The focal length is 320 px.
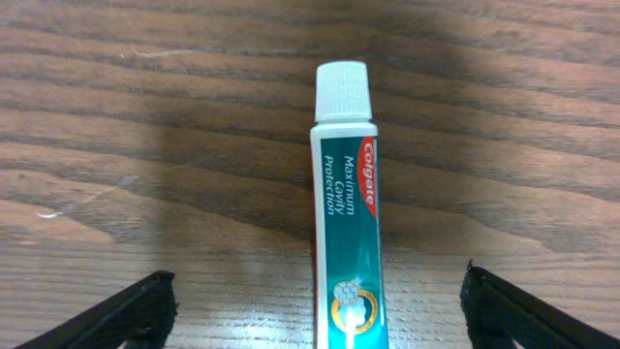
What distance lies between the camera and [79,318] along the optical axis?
0.06 meters

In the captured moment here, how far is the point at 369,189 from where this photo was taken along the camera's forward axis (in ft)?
0.31

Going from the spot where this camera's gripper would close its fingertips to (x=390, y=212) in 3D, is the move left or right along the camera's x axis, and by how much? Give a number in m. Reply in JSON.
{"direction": "right", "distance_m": 0.030}

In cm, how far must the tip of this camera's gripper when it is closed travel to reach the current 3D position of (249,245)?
3.2

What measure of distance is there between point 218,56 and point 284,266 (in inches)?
3.16

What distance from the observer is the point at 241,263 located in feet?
0.38

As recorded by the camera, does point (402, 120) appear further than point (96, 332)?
Yes

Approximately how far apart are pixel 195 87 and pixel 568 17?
139mm

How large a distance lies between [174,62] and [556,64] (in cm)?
14.0

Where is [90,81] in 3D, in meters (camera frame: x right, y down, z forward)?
(-0.081, -0.034, 0.113)

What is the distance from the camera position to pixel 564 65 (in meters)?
0.12

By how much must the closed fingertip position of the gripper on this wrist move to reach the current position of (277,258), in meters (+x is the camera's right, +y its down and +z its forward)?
(-0.012, -0.003, 0.022)

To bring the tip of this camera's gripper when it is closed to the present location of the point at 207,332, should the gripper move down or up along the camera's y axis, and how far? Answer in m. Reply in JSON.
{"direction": "down", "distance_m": 0.026}

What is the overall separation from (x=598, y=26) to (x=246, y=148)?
0.14 meters

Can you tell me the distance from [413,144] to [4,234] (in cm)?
15.5

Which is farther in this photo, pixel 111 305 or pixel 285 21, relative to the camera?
pixel 285 21

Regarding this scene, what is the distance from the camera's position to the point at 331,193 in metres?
0.10

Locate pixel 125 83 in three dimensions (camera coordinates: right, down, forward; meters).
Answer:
(-0.068, -0.033, 0.114)

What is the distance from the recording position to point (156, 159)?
0.377 ft

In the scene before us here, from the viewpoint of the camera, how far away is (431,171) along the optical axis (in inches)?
4.59

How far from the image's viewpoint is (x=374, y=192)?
96 millimetres

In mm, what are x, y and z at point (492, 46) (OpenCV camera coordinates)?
(66, -47, 114)

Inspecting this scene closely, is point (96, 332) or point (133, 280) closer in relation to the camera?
point (96, 332)

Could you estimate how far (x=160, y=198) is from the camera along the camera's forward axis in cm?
11.6

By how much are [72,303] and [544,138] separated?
0.19m
